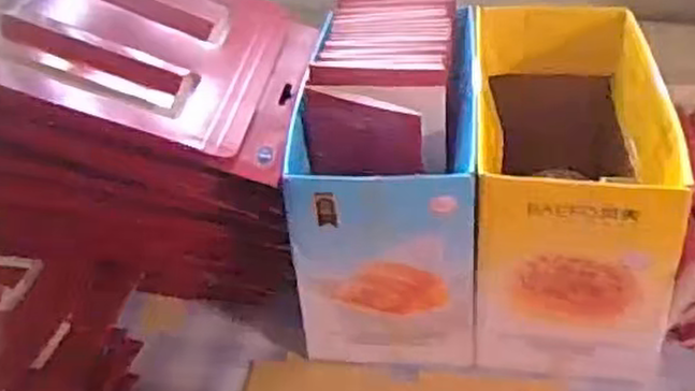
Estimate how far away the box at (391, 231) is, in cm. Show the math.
Edge pixels: (463, 8), (461, 366)
Physical size ≈ 25.3 cm
Size in the image = √((463 − 461)² + (366 − 8)²) = 358 px
Focal length ≈ 780 px
Distance from the camera = focal length × physical size ÷ size in the image = 780 × 25.3 ÷ 358 = 55.1 cm
